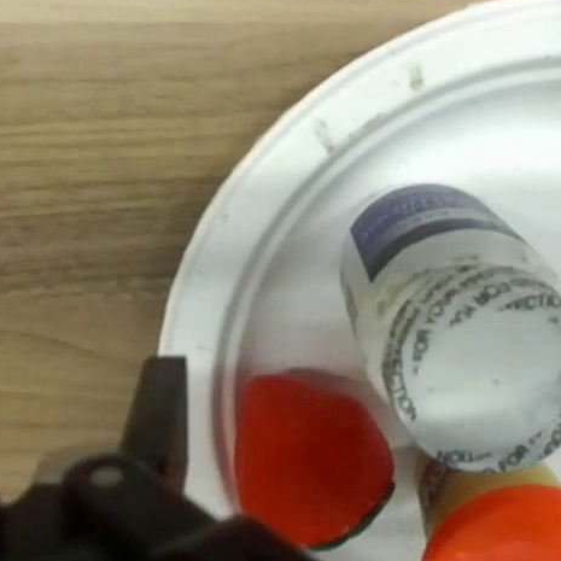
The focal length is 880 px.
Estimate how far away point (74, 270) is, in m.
0.25
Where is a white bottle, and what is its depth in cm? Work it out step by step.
Position in the image: (474, 339)
Edge pixels: (376, 390), (546, 262)
Span in the image = √((546 − 376)² + (390 − 262)²) = 213 px
Actual span ≈ 4.4 cm
Depth = focal length × actual span / span in the image = 880 × 4.4 / 213 = 18.2 cm
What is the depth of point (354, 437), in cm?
22.4
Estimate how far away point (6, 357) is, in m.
0.26
